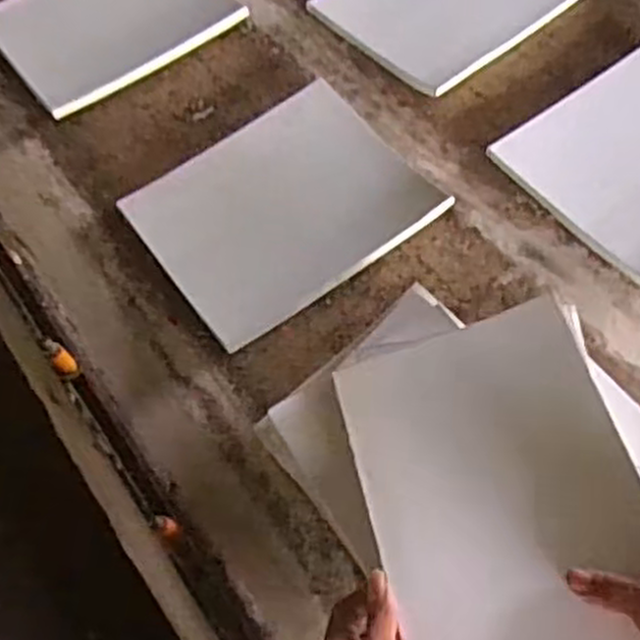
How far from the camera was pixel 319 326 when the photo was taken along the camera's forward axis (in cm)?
76.3

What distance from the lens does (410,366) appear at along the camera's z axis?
0.613 meters

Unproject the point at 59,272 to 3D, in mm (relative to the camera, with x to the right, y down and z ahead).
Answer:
(-264, -49, 813)

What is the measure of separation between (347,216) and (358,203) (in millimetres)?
18

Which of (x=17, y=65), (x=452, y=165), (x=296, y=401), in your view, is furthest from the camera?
(x=17, y=65)

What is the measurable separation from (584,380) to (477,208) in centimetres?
27.0

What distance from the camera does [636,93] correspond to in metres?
0.805

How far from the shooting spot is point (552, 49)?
0.889 meters

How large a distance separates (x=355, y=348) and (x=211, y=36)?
1.555 ft

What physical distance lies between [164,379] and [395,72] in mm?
434

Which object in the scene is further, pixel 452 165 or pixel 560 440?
pixel 452 165

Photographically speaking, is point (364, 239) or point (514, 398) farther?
point (364, 239)

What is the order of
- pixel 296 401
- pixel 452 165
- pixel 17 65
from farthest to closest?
pixel 17 65 > pixel 452 165 > pixel 296 401

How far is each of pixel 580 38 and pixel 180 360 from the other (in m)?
0.584

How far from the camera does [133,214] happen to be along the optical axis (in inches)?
32.05

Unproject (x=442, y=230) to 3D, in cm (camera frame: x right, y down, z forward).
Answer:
(12.4, -9.2, 79.1)

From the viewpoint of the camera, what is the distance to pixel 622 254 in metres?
0.753

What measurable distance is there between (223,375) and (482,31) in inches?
19.90

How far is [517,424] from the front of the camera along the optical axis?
1.936 feet

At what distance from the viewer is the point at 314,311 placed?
76.7 centimetres

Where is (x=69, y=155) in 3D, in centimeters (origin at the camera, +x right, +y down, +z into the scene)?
(-27.9, -18.4, 88.9)

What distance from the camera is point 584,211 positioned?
775mm
